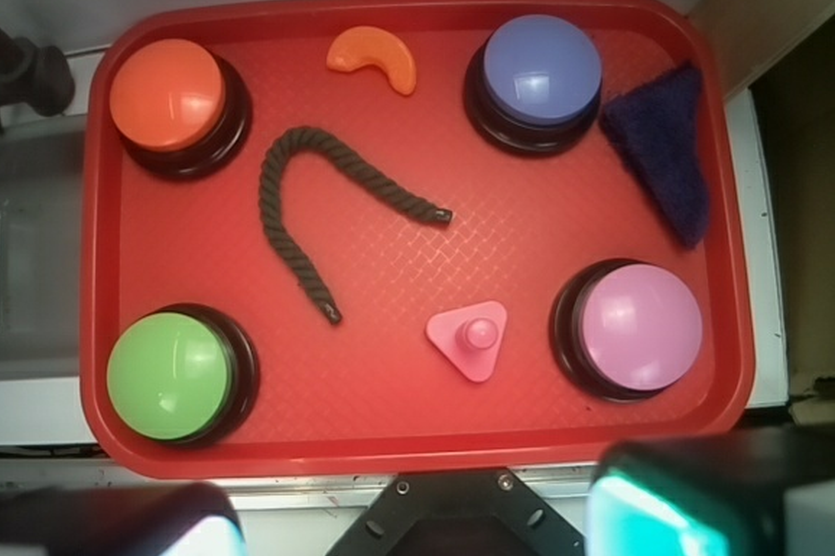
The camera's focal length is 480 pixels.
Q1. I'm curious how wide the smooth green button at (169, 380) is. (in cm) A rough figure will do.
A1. Looks like 7 cm.

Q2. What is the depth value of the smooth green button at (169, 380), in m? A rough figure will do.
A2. About 0.25 m from the camera.

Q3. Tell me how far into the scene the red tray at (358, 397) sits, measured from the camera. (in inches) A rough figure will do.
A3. That's 11 in.

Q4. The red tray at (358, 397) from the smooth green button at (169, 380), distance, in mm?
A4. About 105 mm.

